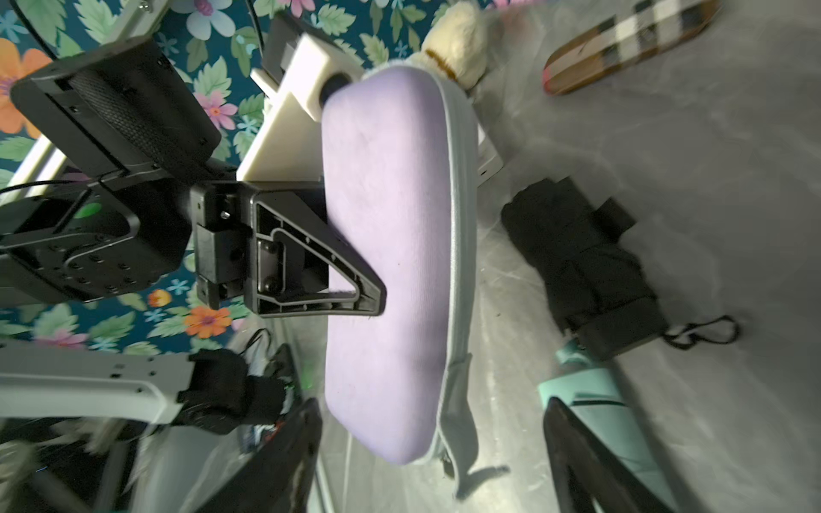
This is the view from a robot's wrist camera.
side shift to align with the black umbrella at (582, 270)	Right 12.4 cm
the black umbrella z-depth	22.8 cm
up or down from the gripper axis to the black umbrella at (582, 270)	Down
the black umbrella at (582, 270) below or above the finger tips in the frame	Above
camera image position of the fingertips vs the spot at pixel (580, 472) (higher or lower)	Higher
